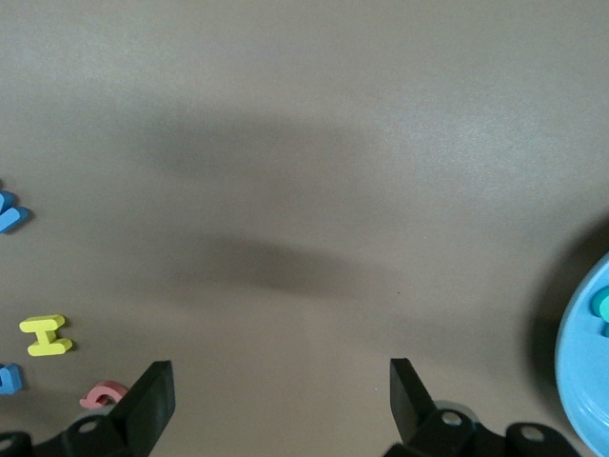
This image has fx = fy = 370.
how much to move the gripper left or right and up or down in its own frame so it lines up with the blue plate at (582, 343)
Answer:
In the gripper frame, pointing the fingers straight at the blue plate at (582, 343) calls for a shift of 19.0 cm right and 2.2 cm down.
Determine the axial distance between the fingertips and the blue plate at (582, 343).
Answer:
The approach depth from the fingertips to the blue plate at (582, 343) is about 6.8 cm.
